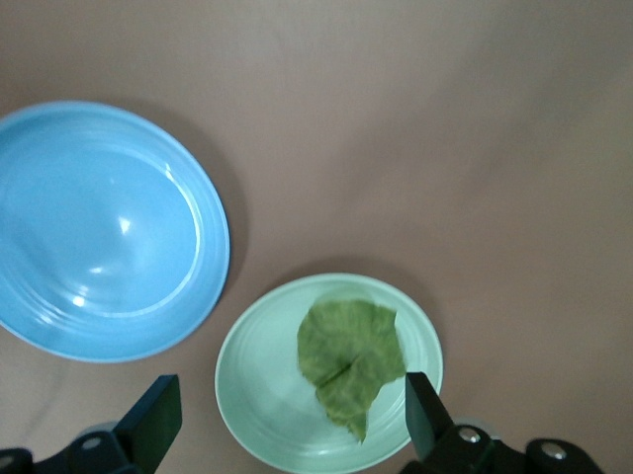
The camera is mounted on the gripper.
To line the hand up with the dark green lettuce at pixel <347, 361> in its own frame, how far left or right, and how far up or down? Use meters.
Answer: You'd move 0.038 m to the right and 0.068 m down.
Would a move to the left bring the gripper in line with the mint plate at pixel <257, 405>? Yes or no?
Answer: Yes
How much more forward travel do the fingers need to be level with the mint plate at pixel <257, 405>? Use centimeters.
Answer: Something like 17.4 cm.
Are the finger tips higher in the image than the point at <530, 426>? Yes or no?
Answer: Yes.
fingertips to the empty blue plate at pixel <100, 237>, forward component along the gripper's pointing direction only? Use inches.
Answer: Something like 5.5 in.
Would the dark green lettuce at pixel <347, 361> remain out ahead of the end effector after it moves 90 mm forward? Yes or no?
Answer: Yes
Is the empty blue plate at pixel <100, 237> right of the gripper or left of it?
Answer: My answer: left.
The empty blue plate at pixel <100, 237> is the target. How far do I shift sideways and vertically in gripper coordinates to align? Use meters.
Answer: In the gripper frame, pointing the fingers straight at the empty blue plate at pixel <100, 237> calls for a shift of 0.158 m to the left and 0.045 m up.
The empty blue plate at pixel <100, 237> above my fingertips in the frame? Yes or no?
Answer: Yes.
